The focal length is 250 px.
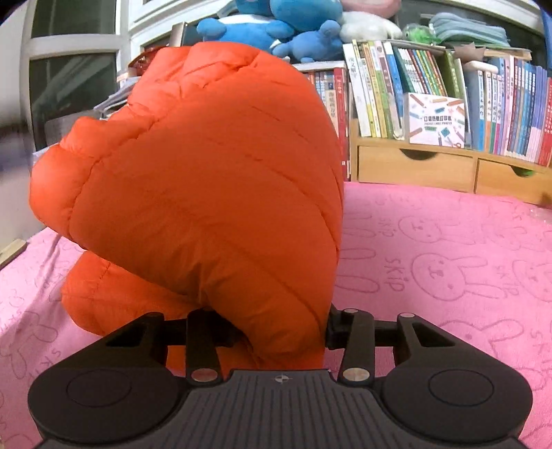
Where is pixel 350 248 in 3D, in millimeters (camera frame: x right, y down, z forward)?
(76, 12, 280)

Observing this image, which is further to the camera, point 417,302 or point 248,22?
point 248,22

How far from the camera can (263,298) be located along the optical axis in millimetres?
83

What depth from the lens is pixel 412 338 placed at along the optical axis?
70mm

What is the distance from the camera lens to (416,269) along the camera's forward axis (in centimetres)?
23.4

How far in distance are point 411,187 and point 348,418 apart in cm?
46.4

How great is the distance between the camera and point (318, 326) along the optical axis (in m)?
0.093

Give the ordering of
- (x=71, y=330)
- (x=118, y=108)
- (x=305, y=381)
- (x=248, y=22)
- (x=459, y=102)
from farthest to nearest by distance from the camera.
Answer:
(x=118, y=108), (x=248, y=22), (x=459, y=102), (x=71, y=330), (x=305, y=381)

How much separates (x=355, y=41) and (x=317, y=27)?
8.1 cm

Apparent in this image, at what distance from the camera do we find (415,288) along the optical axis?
21.1 cm

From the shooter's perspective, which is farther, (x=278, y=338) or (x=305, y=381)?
(x=278, y=338)

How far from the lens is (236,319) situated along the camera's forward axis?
0.276ft

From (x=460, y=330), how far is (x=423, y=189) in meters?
0.325

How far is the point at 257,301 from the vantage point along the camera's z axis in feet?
0.271

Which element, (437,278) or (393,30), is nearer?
(437,278)

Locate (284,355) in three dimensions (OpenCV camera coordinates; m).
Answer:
(0.001, 0.044, 0.090)

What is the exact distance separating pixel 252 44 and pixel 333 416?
56.6cm

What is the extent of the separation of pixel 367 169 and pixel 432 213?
6.10 inches

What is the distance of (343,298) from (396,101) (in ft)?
1.416

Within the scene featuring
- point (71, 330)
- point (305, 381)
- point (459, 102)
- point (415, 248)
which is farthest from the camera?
point (459, 102)

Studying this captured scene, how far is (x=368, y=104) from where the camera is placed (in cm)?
45.3

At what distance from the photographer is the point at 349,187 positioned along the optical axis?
45.2cm

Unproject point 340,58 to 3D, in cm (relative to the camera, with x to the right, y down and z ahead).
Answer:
(12.2, -37.0, 43.1)
